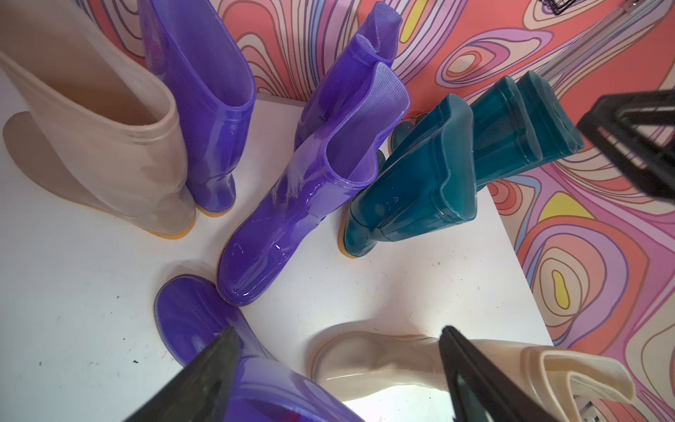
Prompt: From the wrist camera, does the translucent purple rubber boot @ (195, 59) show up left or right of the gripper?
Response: left

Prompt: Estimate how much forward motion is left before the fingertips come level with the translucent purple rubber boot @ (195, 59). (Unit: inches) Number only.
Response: 5.1

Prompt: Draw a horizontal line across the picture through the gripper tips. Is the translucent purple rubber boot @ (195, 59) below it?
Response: no

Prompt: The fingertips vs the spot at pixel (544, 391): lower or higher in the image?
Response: higher

